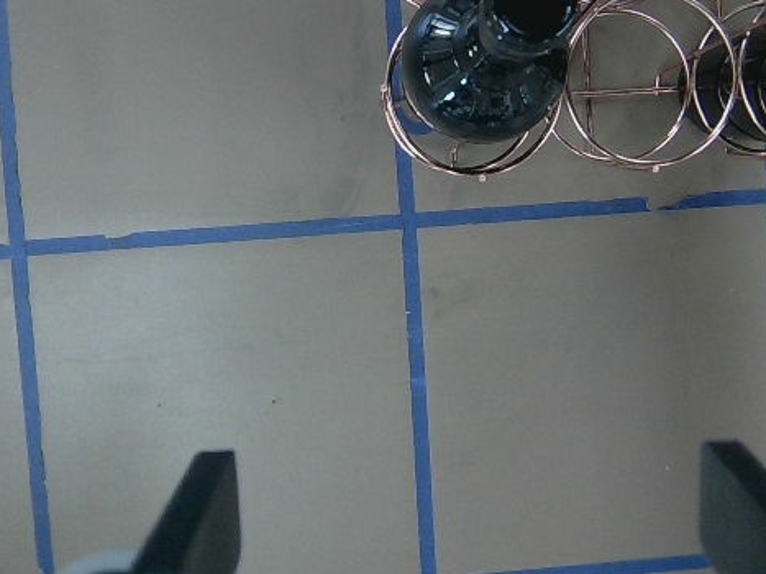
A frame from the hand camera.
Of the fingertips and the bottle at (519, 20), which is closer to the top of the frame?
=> The bottle at (519, 20) is nearer the top of the frame than the fingertips.
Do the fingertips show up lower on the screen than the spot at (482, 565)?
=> No.
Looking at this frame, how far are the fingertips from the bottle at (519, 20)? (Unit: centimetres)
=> It measures 12.7cm.
